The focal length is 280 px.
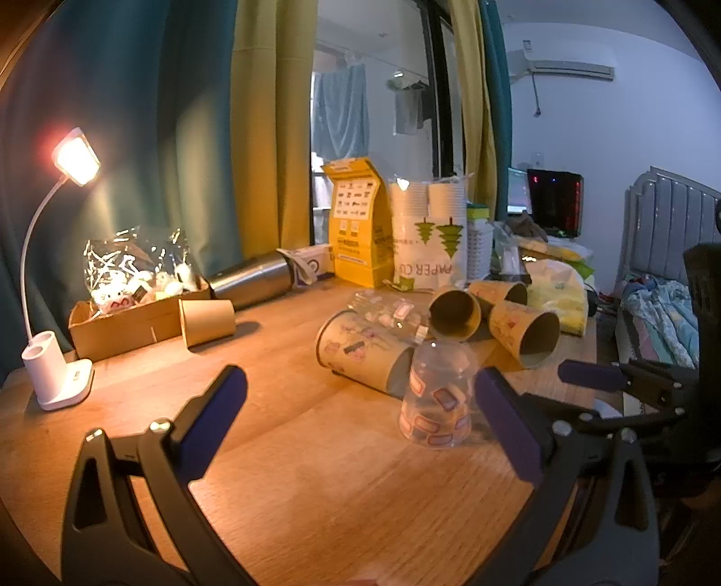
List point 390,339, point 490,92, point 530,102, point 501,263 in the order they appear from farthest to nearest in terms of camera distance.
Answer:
point 530,102
point 490,92
point 501,263
point 390,339

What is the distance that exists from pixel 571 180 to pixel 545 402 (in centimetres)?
207.6

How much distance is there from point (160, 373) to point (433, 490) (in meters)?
0.336

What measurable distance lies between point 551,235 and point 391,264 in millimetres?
1506

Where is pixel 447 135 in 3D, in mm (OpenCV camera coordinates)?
(437, -775, 1149)

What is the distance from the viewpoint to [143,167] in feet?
1.157

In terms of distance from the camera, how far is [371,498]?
15.5 centimetres

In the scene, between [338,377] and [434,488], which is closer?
[434,488]

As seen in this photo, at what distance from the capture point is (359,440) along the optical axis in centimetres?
21.1

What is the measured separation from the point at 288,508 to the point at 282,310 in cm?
36.3

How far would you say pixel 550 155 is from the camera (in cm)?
155.9

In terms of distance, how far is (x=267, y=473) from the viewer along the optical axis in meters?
0.173

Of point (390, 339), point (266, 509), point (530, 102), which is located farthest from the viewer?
point (530, 102)

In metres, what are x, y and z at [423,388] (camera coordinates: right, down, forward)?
(0.049, 0.071, 0.193)

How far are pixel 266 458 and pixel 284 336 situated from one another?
0.215 meters

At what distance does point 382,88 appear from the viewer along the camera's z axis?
5.381 ft

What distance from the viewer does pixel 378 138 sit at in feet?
5.456

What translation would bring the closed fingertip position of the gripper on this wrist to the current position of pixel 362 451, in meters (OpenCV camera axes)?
(0.003, 0.095, 0.068)

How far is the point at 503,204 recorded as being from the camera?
111.7cm

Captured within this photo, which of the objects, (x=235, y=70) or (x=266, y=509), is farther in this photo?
(x=235, y=70)

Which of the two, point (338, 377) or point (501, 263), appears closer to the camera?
point (338, 377)

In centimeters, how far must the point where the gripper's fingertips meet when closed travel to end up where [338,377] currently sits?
17.8

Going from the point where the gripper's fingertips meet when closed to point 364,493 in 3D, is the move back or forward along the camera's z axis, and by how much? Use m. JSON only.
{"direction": "forward", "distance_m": 0.029}

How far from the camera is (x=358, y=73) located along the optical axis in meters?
1.311

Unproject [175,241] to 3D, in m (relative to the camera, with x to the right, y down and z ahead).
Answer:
(-0.347, -0.098, 0.435)

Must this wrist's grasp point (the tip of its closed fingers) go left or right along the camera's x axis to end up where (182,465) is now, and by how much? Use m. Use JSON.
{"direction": "left", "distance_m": 0.052}

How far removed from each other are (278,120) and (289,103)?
4.4 centimetres
